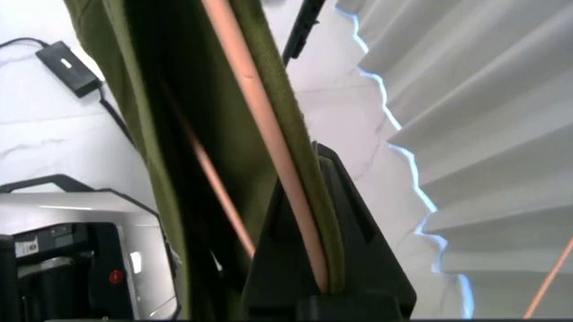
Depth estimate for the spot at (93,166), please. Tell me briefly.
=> About 994 mm from the camera.
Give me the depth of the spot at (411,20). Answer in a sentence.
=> That's 1171 mm.
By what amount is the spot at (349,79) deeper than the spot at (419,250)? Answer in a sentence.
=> The spot at (349,79) is 199 mm farther back.
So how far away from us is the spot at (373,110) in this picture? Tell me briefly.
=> Looks like 1403 mm.
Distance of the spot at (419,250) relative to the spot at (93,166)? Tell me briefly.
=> Close to 1288 mm.
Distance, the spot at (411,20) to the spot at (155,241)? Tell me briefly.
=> Around 1212 mm.
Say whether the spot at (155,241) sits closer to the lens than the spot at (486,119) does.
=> Yes.
